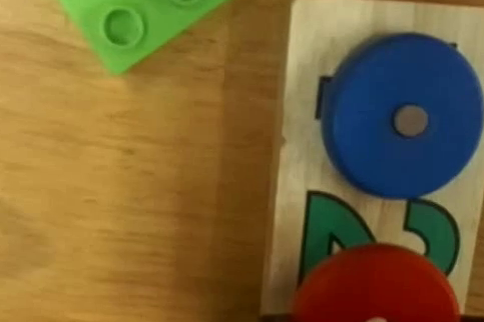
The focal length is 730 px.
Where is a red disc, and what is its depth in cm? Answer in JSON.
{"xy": [376, 306], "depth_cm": 16.1}
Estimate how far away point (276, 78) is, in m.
0.184
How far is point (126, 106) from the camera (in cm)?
18.1
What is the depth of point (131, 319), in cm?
20.0
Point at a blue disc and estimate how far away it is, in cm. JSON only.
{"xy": [407, 74], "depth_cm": 16.7}
